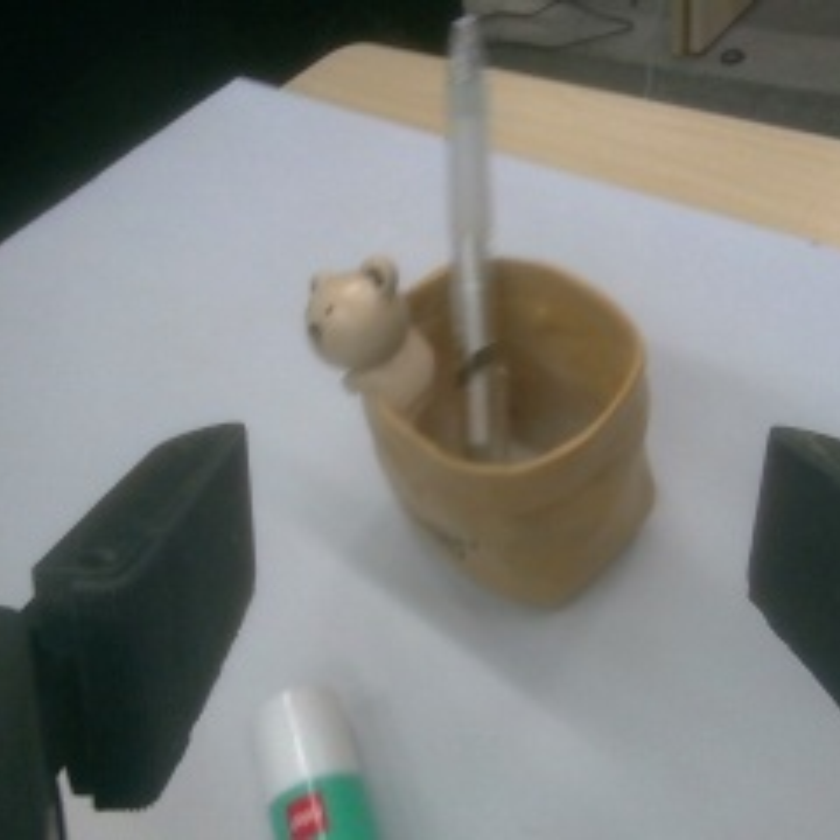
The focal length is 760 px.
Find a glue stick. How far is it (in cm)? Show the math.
Location: (306, 750)
Opposite edges: (264, 781), (356, 758)
Size in the image = sqrt((356 - 264)**2 + (781 - 758)**2) = 95 px
True size ~ 2.4 cm
Depth = focal length * true size / size in the image = 760 * 2.4 / 95 = 19.2 cm
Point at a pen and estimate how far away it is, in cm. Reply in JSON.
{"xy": [477, 383], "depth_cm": 20.4}
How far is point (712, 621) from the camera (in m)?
0.220
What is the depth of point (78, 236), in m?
0.437
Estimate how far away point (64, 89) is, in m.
0.900
